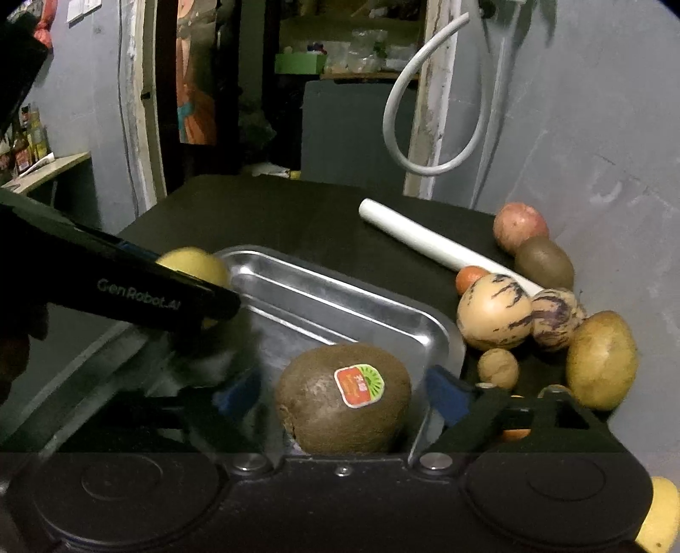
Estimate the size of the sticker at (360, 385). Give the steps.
Physical span ≈ 1.7 cm
Endpoints: (353, 365), (368, 404)
Span in pixels = sqrt((368 - 353)^2 + (404 - 365)^2) = 42 px
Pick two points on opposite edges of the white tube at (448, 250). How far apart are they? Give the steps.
Physical span ≈ 2.3 cm
Endpoints: (442, 264), (454, 241)
Span in pixels = sqrt((454 - 442)^2 + (264 - 241)^2) = 26 px
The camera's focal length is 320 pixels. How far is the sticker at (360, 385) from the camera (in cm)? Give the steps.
Depth = focal length * physical span / span in pixels = 320 * 1.7 / 42 = 13.0 cm
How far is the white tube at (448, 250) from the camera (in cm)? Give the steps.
Depth = focal length * physical span / span in pixels = 320 * 2.3 / 26 = 28.3 cm
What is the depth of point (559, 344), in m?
0.180
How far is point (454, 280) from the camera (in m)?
0.268
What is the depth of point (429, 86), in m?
0.517
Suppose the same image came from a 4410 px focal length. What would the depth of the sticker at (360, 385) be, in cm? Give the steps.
Depth = focal length * physical span / span in pixels = 4410 * 1.7 / 42 = 178.5 cm
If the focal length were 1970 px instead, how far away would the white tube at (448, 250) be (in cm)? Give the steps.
Depth = focal length * physical span / span in pixels = 1970 * 2.3 / 26 = 174.3 cm
